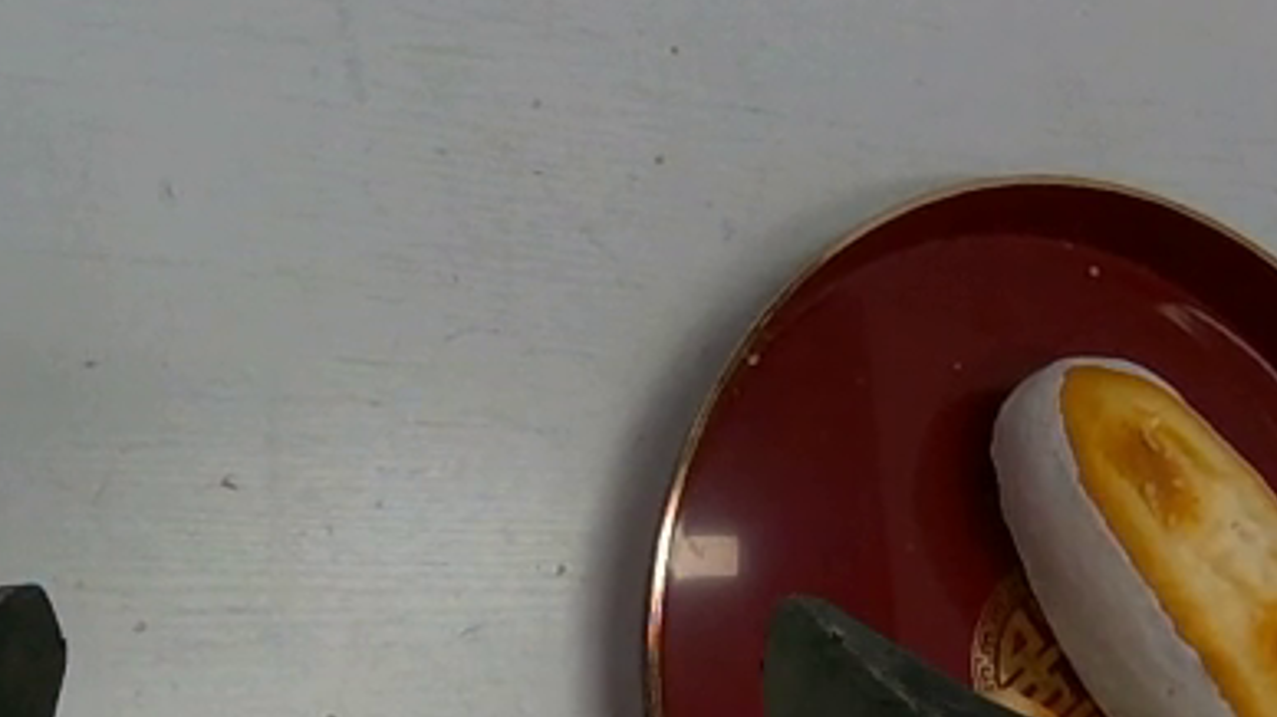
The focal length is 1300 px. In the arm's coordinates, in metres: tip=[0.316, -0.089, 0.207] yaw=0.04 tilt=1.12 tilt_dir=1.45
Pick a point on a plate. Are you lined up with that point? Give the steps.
Plate: pixel (837, 475)
Where the gripper would land if it went straight down: (208, 693)
Error right in the picture ≈ 0.182 m
Error up in the picture ≈ 0.066 m
Picture right, in the arm's axes = (cos(yaw), sin(yaw)) = (cos(0.04), sin(0.04)) = (0.999, 0.040)
Picture up, in the arm's axes = (-sin(yaw), cos(yaw)) = (-0.040, 0.999)
Move = error right × picture right + error up × picture up = 0.182 × (0.999, 0.040) + 0.066 × (-0.040, 0.999) = (0.179, 0.073) m
New position = tip + move = (0.316, -0.089) + (0.179, 0.073) = (0.495, -0.016) m
Distance to move = √(0.179² + 0.073²) = 0.193 m
Lined up (within 0.02 m)? 0.193 ≥ 0.02, so no
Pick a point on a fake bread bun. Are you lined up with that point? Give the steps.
Fake bread bun: pixel (1202, 623)
Where the gripper would land if it went straight down: (208, 693)
Error right in the picture ≈ 0.268 m
Error up in the picture ≈ 0.019 m
Picture right, in the arm's axes = (cos(yaw), sin(yaw)) = (cos(0.04), sin(0.04)) = (0.999, 0.040)
Picture up, in the arm's axes = (-sin(yaw), cos(yaw)) = (-0.040, 0.999)
Move = error right × picture right + error up × picture up = 0.268 × (0.999, 0.040) + 0.019 × (-0.040, 0.999) = (0.267, 0.030) m
New position = tip + move = (0.316, -0.089) + (0.267, 0.030) = (0.583, -0.059) m
Distance to move = √(0.267² + 0.030²) = 0.269 m
Lined up (within 0.02 m)? 0.269 ≥ 0.02, so no
